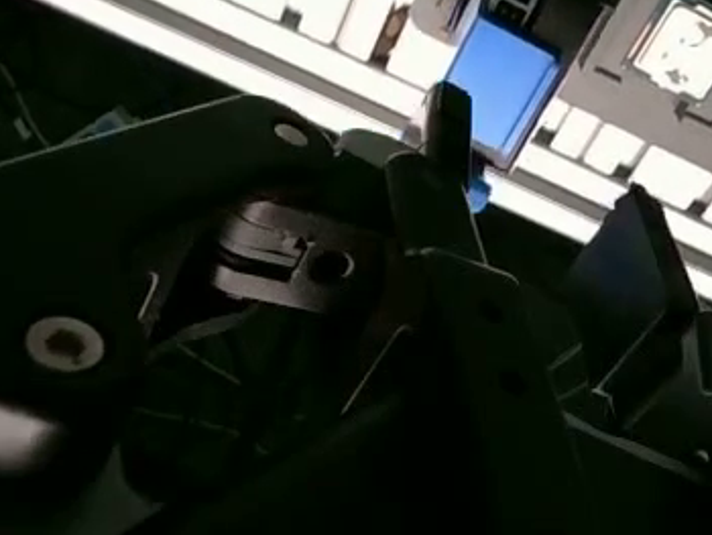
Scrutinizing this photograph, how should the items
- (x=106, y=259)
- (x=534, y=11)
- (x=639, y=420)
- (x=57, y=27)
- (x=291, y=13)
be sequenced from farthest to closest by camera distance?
(x=57, y=27)
(x=291, y=13)
(x=534, y=11)
(x=639, y=420)
(x=106, y=259)

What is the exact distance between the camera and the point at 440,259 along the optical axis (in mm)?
95

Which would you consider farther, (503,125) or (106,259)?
(503,125)

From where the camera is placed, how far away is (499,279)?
96 millimetres

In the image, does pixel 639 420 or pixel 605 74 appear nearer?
pixel 639 420

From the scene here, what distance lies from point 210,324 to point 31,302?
28 millimetres

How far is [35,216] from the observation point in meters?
0.082

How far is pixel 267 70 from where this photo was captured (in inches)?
14.00

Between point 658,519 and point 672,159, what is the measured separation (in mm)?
292

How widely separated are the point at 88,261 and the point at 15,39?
1359mm

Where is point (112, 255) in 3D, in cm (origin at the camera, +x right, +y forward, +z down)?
(-2.3, 8.1, -0.1)

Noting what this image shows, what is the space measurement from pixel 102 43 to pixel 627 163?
109.5 centimetres

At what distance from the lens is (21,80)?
1333 millimetres

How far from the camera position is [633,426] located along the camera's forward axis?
0.102 m

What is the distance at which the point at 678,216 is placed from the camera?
35.5cm

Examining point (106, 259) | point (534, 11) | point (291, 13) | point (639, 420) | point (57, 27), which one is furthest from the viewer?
point (57, 27)

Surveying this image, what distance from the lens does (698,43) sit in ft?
0.961

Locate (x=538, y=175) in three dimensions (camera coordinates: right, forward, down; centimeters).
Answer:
(8.4, 36.2, -4.2)

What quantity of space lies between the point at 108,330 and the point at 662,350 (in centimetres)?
7.7

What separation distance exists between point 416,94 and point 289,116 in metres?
0.243

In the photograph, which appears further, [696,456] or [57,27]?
[57,27]

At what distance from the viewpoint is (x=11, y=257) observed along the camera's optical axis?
0.077m

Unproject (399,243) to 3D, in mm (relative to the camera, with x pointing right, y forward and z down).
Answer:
(6, 104, -3)
